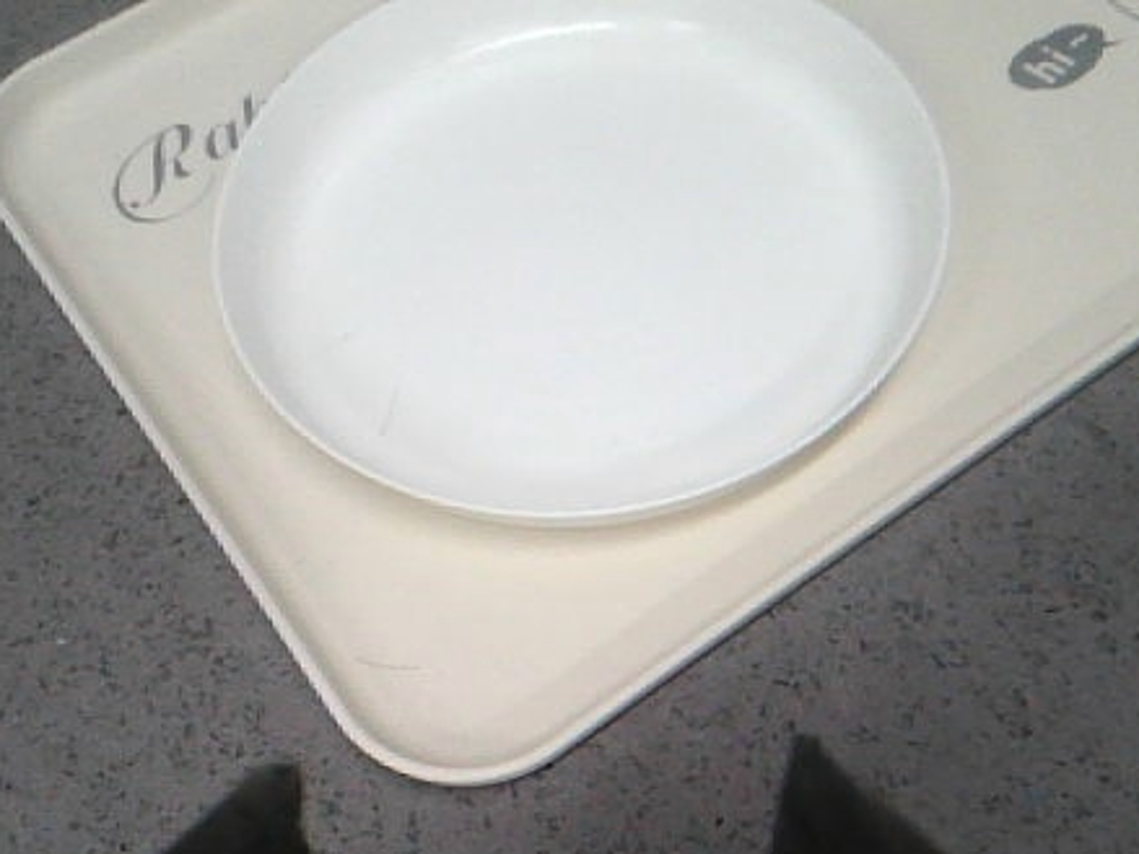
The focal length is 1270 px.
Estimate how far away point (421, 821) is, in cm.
27.0
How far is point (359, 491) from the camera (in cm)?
30.8
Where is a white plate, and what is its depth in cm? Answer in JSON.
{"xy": [564, 260], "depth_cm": 33.3}
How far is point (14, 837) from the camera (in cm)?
27.8
